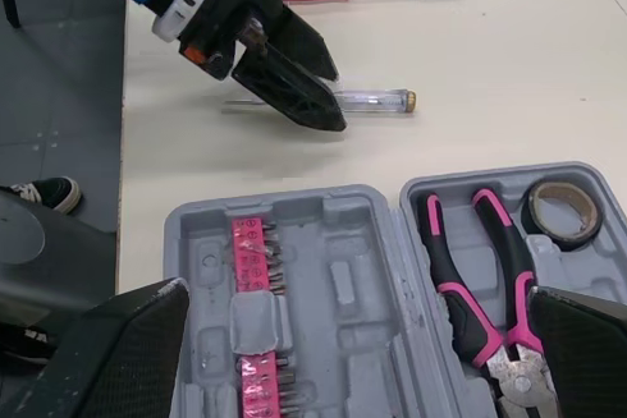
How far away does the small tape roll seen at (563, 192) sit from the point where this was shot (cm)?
Estimated at 28.5 cm.
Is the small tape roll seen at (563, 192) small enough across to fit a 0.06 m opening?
yes
